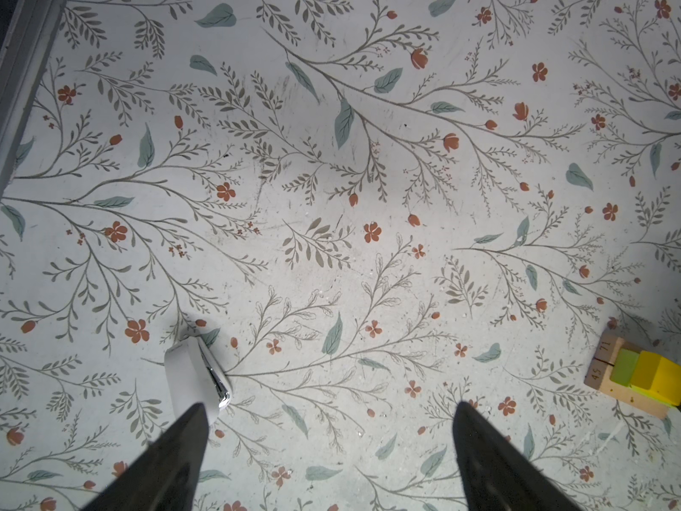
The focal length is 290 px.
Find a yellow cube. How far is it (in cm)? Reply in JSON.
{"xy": [659, 378], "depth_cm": 23.3}
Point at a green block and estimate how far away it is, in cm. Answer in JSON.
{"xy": [628, 357], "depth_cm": 25.4}
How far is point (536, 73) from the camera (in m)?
0.27
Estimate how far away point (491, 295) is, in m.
0.27
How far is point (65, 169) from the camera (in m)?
0.23
